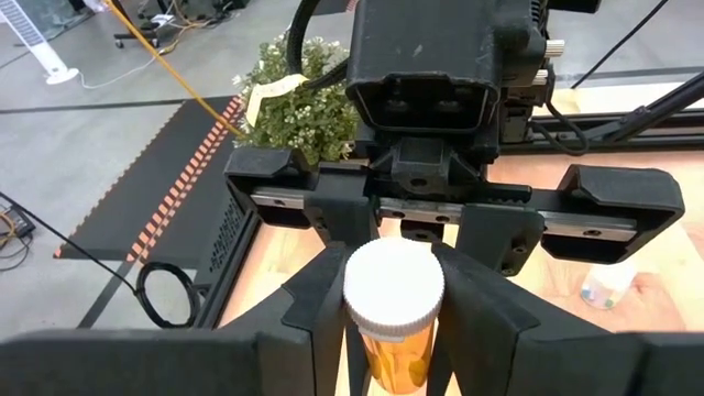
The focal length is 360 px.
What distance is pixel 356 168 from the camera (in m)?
0.155

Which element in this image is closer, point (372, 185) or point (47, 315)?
point (372, 185)

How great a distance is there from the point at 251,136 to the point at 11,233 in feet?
7.235

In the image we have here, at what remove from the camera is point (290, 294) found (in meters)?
0.073

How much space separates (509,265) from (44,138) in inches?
136.50

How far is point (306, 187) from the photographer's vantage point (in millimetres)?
172

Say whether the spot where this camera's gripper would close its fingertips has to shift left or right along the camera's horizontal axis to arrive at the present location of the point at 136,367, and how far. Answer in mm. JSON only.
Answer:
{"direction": "left", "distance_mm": 32}

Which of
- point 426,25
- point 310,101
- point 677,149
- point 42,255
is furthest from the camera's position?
point 42,255

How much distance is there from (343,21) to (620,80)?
7.281ft

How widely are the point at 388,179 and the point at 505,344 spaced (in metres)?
0.103

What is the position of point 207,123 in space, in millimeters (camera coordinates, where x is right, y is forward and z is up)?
(-988, 2378, 523)

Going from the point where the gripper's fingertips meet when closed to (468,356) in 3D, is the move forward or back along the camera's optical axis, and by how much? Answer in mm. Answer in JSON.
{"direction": "back", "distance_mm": 30}

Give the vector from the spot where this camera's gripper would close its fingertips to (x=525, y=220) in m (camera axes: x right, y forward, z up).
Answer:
(0.050, 0.015, 0.013)

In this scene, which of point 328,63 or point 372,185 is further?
point 328,63

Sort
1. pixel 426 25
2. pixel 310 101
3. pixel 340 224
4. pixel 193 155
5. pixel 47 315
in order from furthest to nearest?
pixel 193 155 → pixel 47 315 → pixel 310 101 → pixel 340 224 → pixel 426 25

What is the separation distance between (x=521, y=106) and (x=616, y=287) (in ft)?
0.907

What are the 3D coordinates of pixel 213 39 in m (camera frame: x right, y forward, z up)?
(-1.401, 3.517, 1.619)

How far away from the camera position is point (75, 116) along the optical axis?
281.5cm

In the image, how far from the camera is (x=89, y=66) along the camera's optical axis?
3.530 meters

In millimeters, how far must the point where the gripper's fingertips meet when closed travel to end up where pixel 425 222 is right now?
73

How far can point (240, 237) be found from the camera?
1.606ft

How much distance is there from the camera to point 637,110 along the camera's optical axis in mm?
473

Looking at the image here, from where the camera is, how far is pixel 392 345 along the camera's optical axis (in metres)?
0.093

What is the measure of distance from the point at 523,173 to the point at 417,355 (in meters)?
0.473

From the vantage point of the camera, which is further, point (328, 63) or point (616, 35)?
point (616, 35)

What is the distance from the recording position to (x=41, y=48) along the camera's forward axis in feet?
10.384

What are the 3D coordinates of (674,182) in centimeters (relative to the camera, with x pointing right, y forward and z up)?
(11.0, 12.1, 0.7)
